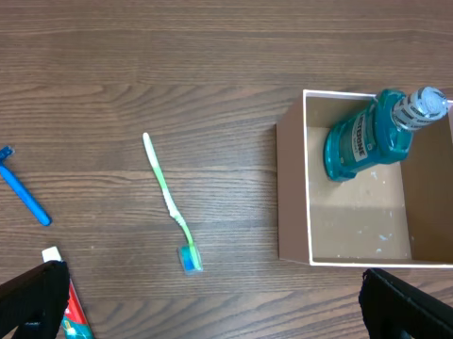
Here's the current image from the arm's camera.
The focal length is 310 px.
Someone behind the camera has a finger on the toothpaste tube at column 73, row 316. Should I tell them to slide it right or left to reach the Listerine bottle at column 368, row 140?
right
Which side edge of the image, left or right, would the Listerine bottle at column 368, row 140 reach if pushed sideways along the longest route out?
left
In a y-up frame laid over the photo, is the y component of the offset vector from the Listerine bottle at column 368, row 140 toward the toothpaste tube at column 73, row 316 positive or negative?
negative
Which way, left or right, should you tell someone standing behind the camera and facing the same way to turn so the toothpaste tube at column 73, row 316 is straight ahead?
left
